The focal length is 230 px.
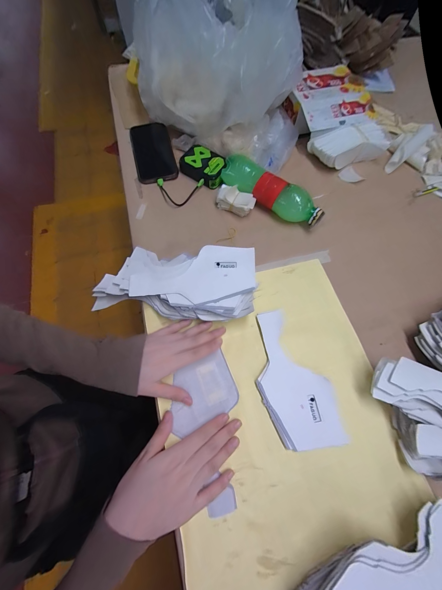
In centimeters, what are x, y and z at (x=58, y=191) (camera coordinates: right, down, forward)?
(-108.6, -68.8, 155.2)

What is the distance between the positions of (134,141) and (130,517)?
658 mm

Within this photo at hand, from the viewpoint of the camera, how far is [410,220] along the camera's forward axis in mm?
453

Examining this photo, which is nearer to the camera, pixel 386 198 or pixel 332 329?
pixel 332 329

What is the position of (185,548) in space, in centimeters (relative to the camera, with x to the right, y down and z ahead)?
(-4.0, 28.6, 26.2)

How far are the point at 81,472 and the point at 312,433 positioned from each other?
0.356 m

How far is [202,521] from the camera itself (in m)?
0.275

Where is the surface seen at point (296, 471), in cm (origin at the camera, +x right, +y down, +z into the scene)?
(9.7, 22.4, 29.6)

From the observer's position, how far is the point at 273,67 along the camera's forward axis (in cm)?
34.8

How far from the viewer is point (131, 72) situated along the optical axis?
537 millimetres

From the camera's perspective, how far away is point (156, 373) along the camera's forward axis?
0.305 metres

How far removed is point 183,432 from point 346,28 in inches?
35.01

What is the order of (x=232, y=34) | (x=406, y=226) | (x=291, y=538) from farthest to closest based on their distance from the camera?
(x=406, y=226) > (x=232, y=34) > (x=291, y=538)

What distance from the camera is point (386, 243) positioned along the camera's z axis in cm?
43.2

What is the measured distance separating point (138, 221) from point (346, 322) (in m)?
0.405

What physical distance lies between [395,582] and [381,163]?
654 mm

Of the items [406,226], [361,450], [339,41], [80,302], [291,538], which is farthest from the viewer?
[80,302]

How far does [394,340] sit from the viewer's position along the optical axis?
0.361 meters

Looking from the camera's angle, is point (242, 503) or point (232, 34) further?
point (232, 34)

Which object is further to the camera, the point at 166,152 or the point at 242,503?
the point at 166,152

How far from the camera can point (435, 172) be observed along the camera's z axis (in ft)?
1.638

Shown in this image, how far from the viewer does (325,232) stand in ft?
1.429

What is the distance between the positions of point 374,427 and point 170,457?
0.272 meters
